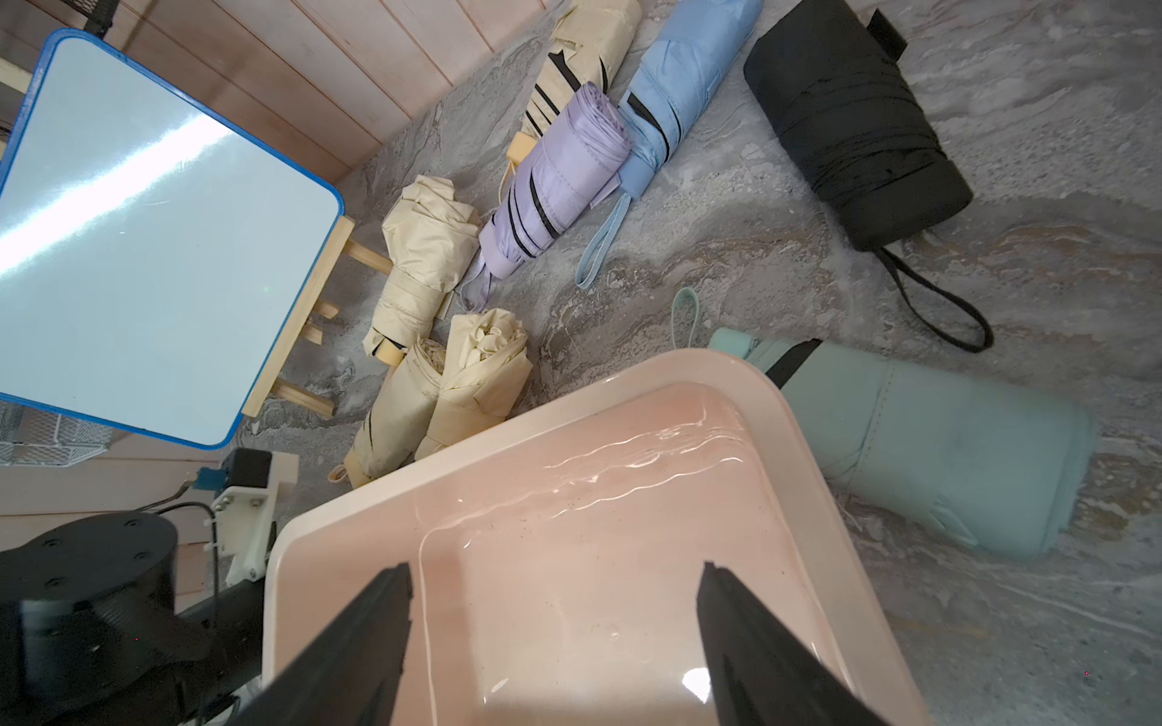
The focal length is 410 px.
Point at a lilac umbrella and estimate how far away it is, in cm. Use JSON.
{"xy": [578, 155], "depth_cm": 30.0}
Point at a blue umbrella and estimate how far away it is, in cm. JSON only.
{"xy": [692, 54], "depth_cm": 29.0}
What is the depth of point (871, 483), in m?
0.20
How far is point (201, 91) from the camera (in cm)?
50.6
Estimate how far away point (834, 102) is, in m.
0.24
